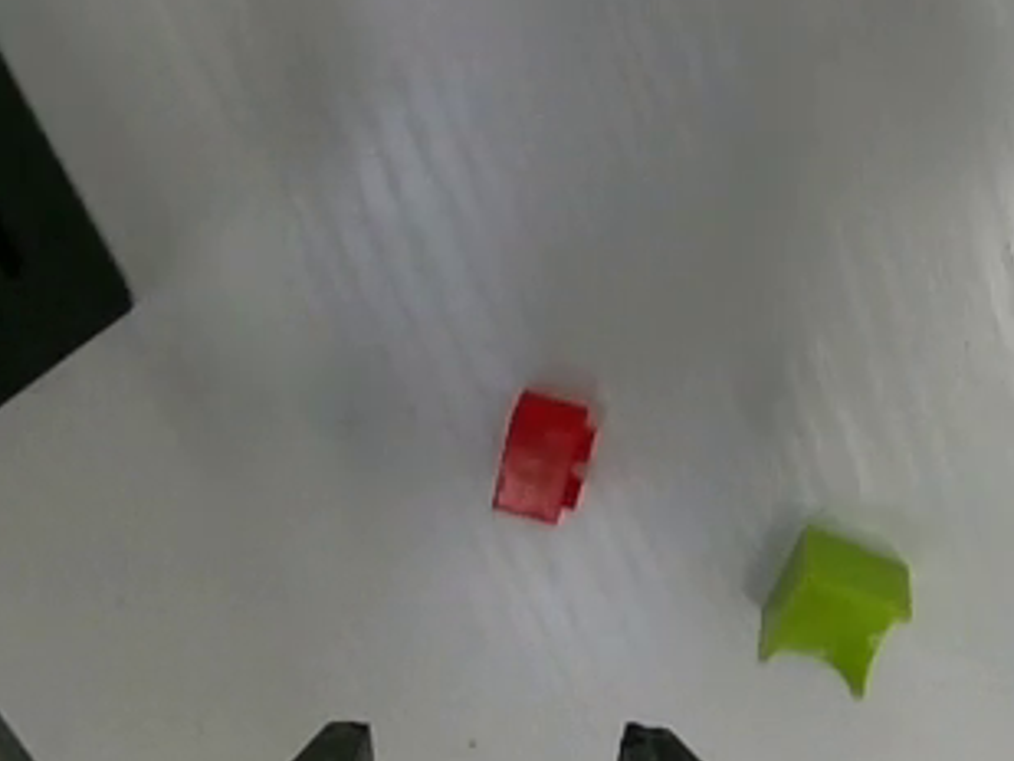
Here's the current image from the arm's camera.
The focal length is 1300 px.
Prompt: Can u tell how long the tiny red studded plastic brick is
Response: 1.7 centimetres

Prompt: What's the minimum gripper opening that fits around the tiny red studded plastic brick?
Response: 1.1 centimetres

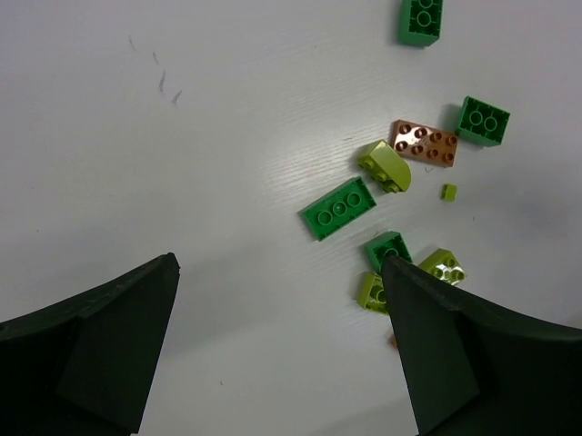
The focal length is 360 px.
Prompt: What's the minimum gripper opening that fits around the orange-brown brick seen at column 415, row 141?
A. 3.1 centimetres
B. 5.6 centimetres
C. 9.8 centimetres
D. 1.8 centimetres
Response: A

